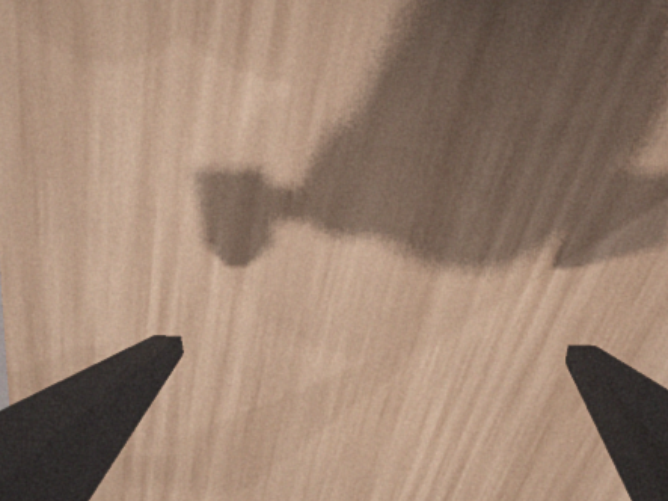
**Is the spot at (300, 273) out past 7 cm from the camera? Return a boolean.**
true

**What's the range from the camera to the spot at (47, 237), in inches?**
around 5.6 in

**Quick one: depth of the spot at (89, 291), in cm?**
around 14.9 cm

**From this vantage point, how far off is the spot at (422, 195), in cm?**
around 11.7 cm

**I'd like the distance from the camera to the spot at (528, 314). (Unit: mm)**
around 130 mm

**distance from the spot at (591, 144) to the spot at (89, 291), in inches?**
around 6.8 in

